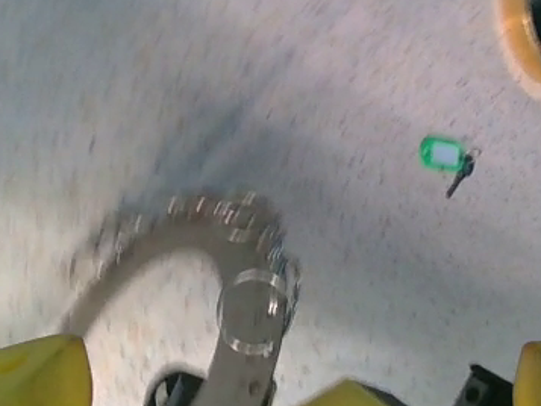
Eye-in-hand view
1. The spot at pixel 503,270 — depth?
Roughly 19 inches from the viewpoint.
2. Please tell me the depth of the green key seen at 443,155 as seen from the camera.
Depth: 17 inches.
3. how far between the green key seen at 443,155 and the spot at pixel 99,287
Best guess: 10 inches.
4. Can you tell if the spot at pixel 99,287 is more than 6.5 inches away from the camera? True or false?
true
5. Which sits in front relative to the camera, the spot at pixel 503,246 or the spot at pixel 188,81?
the spot at pixel 188,81
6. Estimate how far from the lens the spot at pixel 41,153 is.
10 inches, roughly.
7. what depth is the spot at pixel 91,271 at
It's 11 inches away.
